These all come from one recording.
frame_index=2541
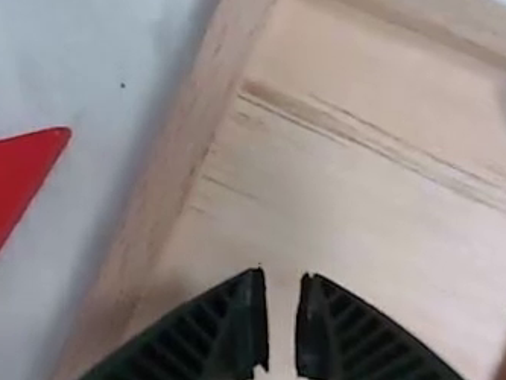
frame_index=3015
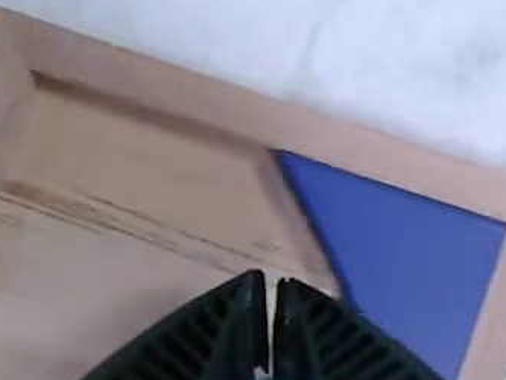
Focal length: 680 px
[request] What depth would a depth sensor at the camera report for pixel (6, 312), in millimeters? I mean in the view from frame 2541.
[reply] Close to 142 millimeters.
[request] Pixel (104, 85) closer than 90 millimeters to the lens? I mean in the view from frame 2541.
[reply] No.
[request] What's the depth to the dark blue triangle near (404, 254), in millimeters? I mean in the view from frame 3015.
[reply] 134 millimeters.
